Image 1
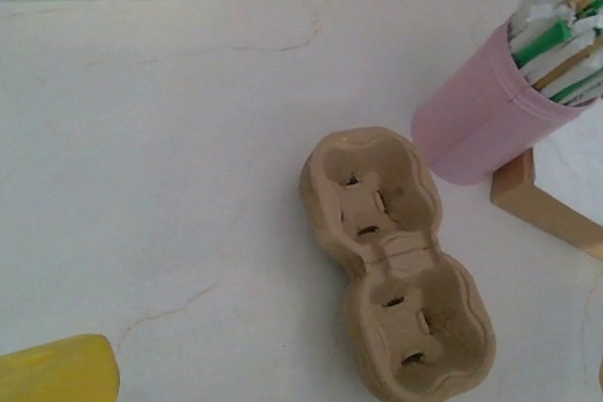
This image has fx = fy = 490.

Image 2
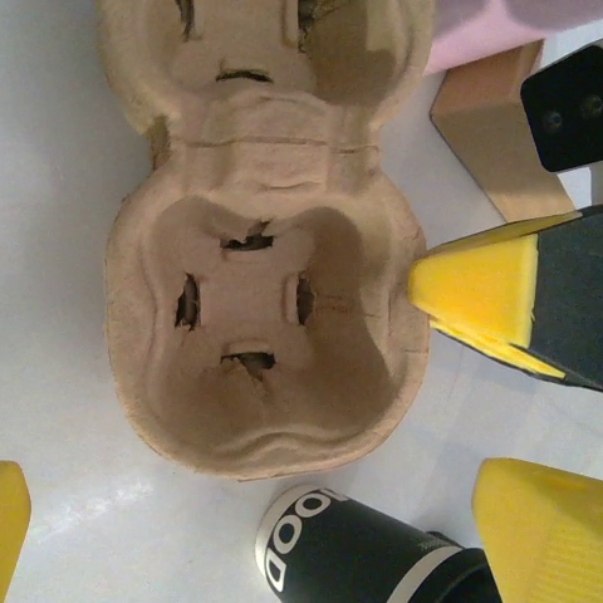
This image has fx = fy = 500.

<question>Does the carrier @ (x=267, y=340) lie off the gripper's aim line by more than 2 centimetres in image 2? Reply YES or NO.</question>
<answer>YES.</answer>
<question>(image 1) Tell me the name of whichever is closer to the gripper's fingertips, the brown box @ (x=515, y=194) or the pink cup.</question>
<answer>pink cup</answer>
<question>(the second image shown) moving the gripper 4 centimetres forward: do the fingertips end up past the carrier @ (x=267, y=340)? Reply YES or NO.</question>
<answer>NO.</answer>
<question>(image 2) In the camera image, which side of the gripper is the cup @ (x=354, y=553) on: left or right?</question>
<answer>right</answer>
